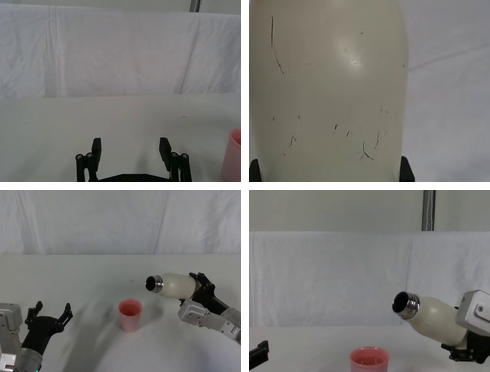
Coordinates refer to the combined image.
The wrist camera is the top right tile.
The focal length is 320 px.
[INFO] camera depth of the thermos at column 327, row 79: 11.1 centimetres
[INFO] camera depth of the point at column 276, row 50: 10.8 centimetres
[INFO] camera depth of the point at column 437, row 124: 53.4 centimetres
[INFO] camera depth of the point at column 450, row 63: 51.3 centimetres
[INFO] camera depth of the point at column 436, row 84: 52.2 centimetres
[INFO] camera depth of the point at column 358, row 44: 11.1 centimetres
